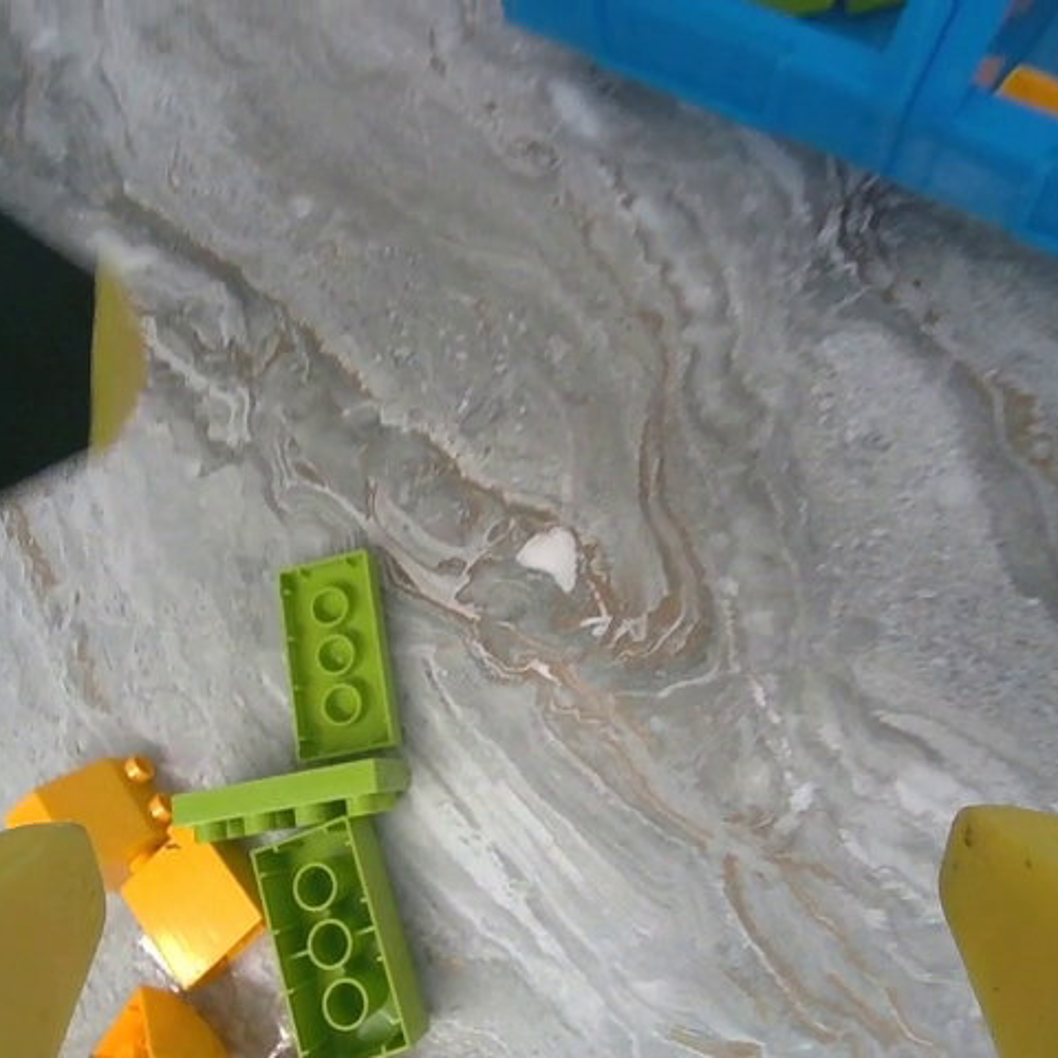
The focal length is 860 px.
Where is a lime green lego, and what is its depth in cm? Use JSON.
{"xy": [325, 891], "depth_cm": 25.4}
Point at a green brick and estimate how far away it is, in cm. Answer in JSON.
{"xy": [336, 633], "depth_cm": 28.1}
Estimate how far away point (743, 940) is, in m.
0.241
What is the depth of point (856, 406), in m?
0.279
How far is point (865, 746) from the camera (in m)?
0.250
